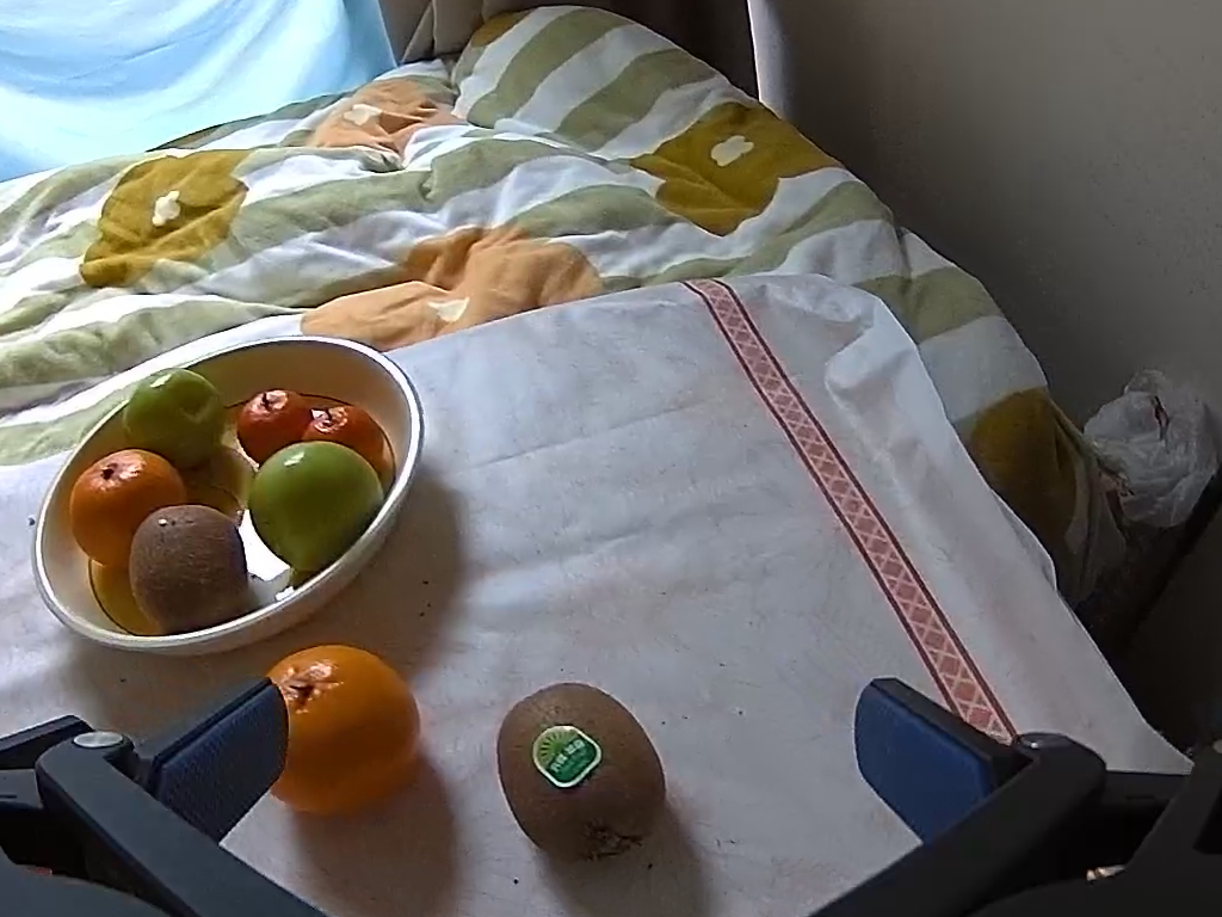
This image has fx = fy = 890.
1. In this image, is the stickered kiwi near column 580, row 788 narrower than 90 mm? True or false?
true
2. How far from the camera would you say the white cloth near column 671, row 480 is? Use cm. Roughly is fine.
around 40 cm
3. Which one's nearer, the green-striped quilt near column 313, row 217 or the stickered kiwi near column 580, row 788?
the stickered kiwi
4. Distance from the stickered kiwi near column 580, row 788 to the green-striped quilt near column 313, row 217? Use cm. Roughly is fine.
around 82 cm
